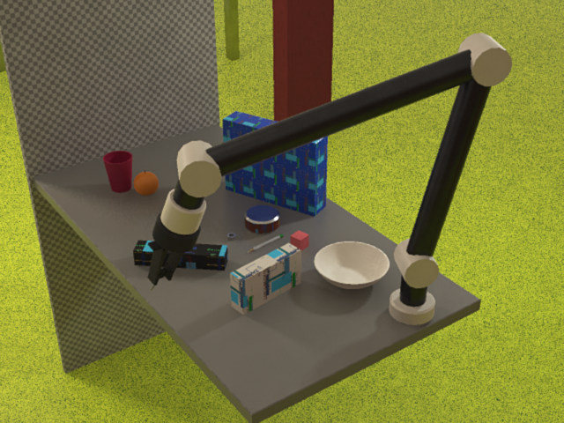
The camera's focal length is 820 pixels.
Estimate the camera's range to the point at (411, 265). (Unit: centimeters) Roughly is fine. Spell it out.

One hundred fifty-nine centimetres.

Determine the distance from the cube at (300, 240) to the box at (189, 260). (Unit: centimeters) Roughly is fine. Spell it out.

Twenty-six centimetres.

From the camera's viewpoint, is the cube at (300, 240) closer in than the point at (483, 313)? True or false?

True.

need distance the bowl at (352, 264) to the point at (480, 73)
(Unit: centimeters) Roughly is fine. Spell it out.

Fifty-nine centimetres.

Can you estimate how far the point at (411, 265) is from the point at (483, 313) in centimeters? Roughly is fine. Spell it out.

One hundred thirty-two centimetres.

How much distance separates the camera from the point at (480, 73) in centimeters? Roughly is fine. Spell it out.

One hundred forty centimetres.

Camera-to-box at (189, 260) range in centimeters? Roughly is fine. Spell it out.

One hundred eighty-three centimetres.

I'm checking: the bowl at (352, 264) further than 300 centimetres from the camera? True or false?

False.

